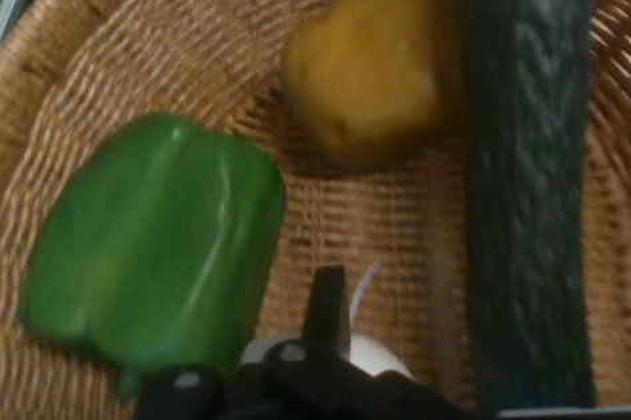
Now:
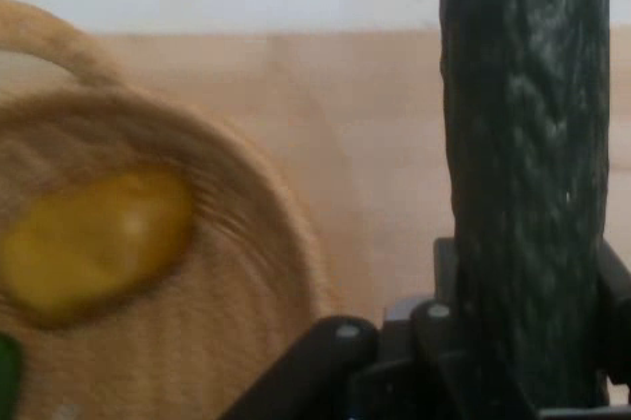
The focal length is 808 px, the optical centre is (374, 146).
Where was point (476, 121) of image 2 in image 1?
moved
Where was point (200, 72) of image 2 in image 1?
out of view
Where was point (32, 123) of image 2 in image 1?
out of view
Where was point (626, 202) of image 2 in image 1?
out of view
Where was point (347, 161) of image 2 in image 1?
out of view
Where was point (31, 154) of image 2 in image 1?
out of view
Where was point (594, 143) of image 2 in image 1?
moved
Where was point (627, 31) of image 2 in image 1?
out of view
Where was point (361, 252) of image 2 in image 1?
out of view
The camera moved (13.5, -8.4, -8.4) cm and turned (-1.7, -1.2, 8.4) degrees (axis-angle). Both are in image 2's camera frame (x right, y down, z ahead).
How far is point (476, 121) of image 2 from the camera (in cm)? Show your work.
In image 1: it moved, so can't triangulate
Estimated depth ≈ 14.4 cm
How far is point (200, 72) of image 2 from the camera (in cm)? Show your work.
In image 1: out of view, so can't triangulate
Estimated depth ≈ 41.8 cm
